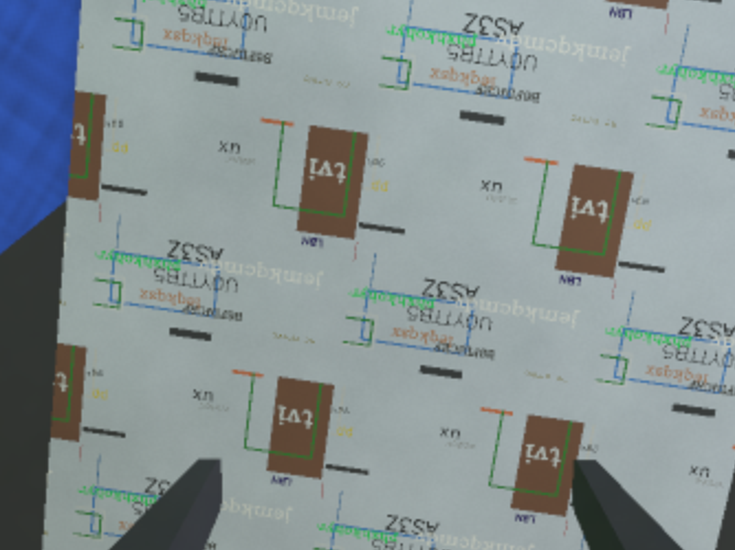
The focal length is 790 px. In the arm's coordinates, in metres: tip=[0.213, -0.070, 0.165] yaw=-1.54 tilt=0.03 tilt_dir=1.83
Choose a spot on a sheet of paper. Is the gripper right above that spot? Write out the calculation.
Sheet of paper: pixel (430, 205)
Where the gripper would land: (410, 289)
Offset right in the picture ≈ 0.006 m
Offset up in the picture ≈ 0.025 m
Picture right, in the arm's axes = (cos(yaw), sin(yaw)) = (cos(-1.54), sin(-1.54)) = (0.031, -1.000)
Picture up, in the arm's axes = (-sin(yaw), cos(yaw)) = (1.000, 0.031)
Move = offset right * picture right + offset up * picture up = 0.006 * (0.031, -1.000) + 0.025 * (1.000, 0.031) = (0.025, -0.005) m
Goal = tip + move = (0.213, -0.070) + (0.025, -0.005) = (0.238, -0.075) m
Length of the move = sqrt(0.025^2 + (-0.005)^2) = 0.025 m
Lined up (within 0.02 m)? 0.025 >= 0.02, so no
